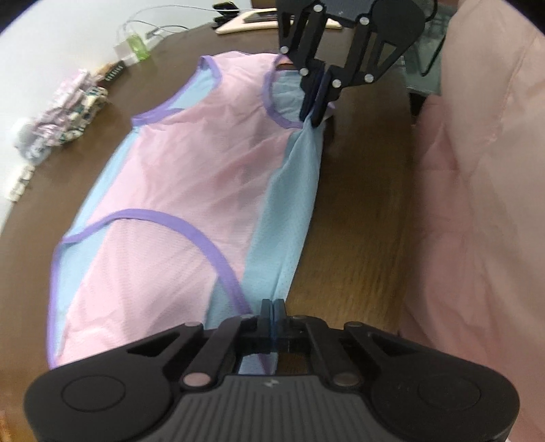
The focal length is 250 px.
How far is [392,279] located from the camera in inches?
6.40

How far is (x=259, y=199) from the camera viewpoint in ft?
0.678

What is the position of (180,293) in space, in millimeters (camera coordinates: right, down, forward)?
(-73, 38, 185)

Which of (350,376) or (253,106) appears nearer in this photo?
(350,376)

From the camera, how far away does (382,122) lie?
22.7 cm

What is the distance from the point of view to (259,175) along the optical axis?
0.714 ft

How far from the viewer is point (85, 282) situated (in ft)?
0.682

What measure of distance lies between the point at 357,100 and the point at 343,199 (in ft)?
0.477

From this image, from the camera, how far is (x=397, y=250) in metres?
0.171

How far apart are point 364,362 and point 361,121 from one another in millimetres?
239

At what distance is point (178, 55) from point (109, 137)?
0.936 ft

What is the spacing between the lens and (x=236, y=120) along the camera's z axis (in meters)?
0.258

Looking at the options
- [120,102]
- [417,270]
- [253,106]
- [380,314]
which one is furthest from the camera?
[120,102]

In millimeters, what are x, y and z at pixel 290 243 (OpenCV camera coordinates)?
(12, -1, 185)

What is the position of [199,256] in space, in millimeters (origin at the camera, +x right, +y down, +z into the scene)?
(-59, 9, 195)

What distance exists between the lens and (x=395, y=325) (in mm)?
150

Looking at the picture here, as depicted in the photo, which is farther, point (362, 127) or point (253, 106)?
point (253, 106)

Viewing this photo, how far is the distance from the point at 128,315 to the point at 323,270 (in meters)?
0.164

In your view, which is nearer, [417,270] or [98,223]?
[417,270]

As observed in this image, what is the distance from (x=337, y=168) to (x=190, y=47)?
0.532 metres

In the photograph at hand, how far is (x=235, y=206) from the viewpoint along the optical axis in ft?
0.682

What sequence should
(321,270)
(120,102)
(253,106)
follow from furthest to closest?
(120,102)
(253,106)
(321,270)

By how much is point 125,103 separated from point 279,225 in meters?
0.429
